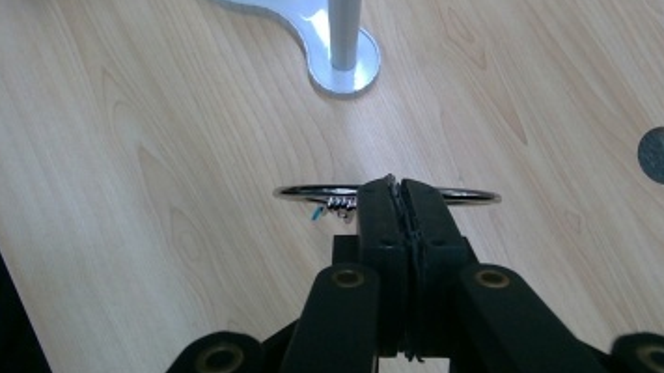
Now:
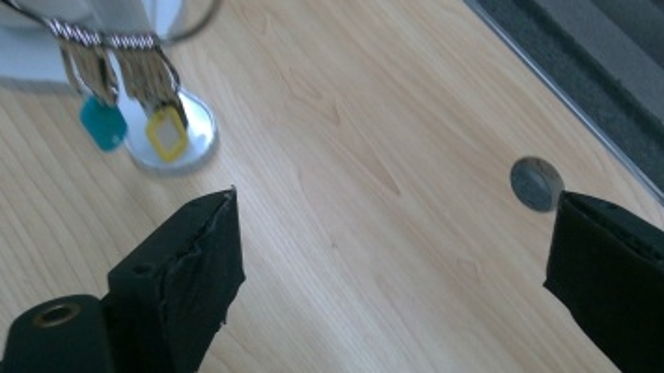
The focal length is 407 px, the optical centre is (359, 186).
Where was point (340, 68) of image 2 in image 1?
[496, 11]
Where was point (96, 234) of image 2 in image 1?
[281, 137]
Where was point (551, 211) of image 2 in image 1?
out of view
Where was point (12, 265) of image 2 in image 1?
[227, 151]
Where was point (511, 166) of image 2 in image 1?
[644, 134]
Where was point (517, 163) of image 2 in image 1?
[651, 131]
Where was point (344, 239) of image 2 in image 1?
[469, 175]
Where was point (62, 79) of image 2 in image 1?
[265, 5]
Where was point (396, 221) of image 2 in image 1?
[518, 167]
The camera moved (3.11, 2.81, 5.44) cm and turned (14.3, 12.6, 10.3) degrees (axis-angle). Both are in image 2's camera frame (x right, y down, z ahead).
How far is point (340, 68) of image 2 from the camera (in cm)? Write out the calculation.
Same point in image 1: (496, 11)
Lens distortion: small
Corrected for the turn = (496, 11) rotated by (-14.3, -12.6, -10.3) degrees = (375, 115)
Disparity in y = 115 - 68 = 47 px
Pixels from centre = 115 - 186 = -71 px
Depth = (focal length × move down - pixels from centre × move ahead) / disparity = (407 × 2.81 - (-71) × 5.44) / 47 = (1143.67 - (-386.24)) / 47 = 1529.91 / 47 = 32.6 cm
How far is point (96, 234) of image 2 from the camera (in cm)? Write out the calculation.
Same point in image 1: (281, 137)
Lens distortion: small
Corrected for the turn = (281, 137) rotated by (-14.3, -12.6, -10.3) degrees = (183, 264)
Disparity in x = 183 - 96 = 87 px
Pixels from centre = 183 - 359 = -176 px
Depth = (focal length × move right - pixels from centre × move ahead) / disparity = (407 × 3.11 - (-176) × 5.44) / 87 = (1265.77 - (-957.44)) / 87 = 2223.21 / 87 = 25.6 cm
